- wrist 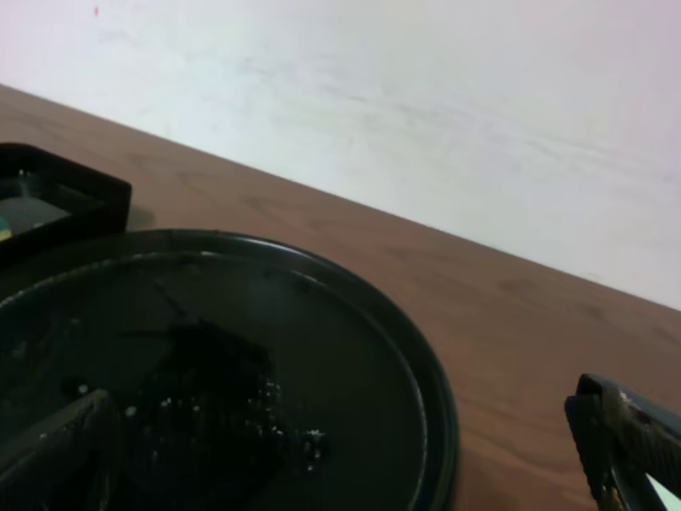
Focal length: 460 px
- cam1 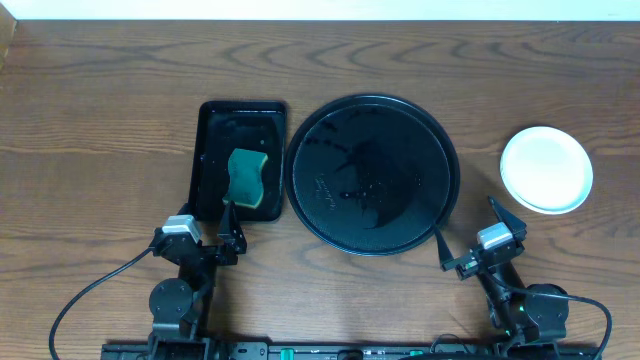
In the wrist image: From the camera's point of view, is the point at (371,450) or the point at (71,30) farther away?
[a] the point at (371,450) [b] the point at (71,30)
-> [b]
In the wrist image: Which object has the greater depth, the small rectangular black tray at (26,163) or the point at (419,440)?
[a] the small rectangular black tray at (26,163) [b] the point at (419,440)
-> [a]
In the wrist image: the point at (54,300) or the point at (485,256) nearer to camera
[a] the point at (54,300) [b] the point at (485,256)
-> [a]
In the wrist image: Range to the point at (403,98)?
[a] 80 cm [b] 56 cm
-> [b]
